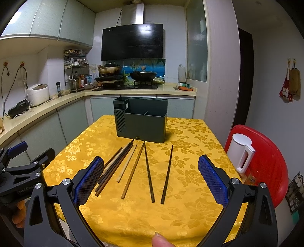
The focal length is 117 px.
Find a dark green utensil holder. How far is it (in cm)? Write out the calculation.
Pixel: (142, 122)
Edge pixels: (138, 140), (140, 97)
Apparent size = sqrt((140 - 138)^2 + (140 - 97)^2) = 43 px
Actual size ≈ 17.5 cm
Depth = focal length * actual size / apparent size = 117 * 17.5 / 43 = 47.6 cm
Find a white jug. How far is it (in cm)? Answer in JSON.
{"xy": [240, 151], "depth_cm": 48.4}
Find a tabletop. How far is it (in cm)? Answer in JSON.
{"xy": [199, 214], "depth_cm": 18.7}
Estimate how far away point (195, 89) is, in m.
1.080
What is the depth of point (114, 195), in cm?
24.2
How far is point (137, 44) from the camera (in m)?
1.254
